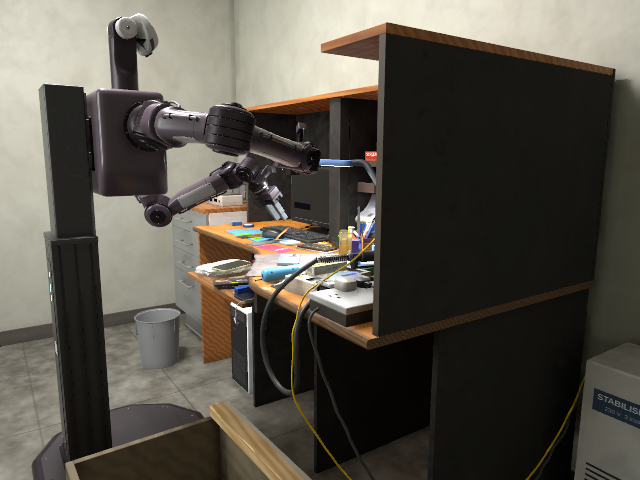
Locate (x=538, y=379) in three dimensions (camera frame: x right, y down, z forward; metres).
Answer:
(0.637, 0.406, 1.426)

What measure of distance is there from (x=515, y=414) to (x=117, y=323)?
8.834 feet

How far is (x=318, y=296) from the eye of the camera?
1156 mm

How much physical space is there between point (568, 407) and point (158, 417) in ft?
4.387

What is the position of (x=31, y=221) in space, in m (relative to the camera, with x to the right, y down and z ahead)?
(-1.723, -0.110, 2.923)

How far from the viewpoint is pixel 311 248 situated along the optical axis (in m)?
1.920

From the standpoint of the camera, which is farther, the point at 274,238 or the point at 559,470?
the point at 274,238

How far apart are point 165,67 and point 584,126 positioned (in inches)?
106.07

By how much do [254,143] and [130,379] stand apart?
6.318 feet

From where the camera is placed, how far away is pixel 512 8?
1677 mm

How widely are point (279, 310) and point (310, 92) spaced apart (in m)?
1.262

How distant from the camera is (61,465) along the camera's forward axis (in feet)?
4.566

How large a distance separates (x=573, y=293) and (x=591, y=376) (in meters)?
0.266

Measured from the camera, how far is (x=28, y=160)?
287.0 centimetres

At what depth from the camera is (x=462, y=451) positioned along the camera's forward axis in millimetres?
1267

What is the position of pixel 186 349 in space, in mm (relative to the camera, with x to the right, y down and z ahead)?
(-787, 646, 2887)

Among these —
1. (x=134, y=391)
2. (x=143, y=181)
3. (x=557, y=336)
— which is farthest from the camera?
(x=134, y=391)

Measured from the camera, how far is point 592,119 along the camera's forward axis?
1.365 m

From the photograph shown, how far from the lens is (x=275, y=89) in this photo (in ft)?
10.019

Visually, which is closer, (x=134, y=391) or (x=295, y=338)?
(x=295, y=338)

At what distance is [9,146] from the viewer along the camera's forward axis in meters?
2.808

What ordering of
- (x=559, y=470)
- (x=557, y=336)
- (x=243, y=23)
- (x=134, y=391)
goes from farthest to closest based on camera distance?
1. (x=243, y=23)
2. (x=134, y=391)
3. (x=559, y=470)
4. (x=557, y=336)

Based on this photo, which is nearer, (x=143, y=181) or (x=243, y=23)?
(x=143, y=181)
